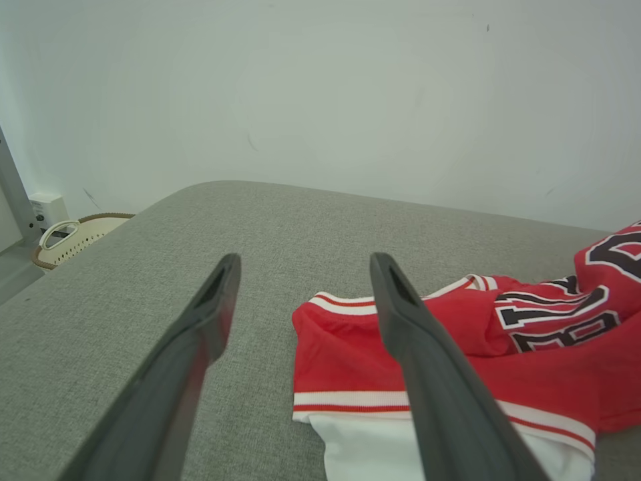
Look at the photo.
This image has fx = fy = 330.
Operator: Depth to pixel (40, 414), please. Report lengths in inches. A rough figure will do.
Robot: 7
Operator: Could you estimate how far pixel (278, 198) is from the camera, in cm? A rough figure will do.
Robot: 43
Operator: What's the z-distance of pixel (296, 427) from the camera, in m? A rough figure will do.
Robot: 0.18
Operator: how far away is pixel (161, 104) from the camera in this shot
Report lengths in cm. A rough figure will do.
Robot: 62
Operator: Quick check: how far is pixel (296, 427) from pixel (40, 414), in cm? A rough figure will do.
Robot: 15
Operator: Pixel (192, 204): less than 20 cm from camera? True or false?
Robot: False
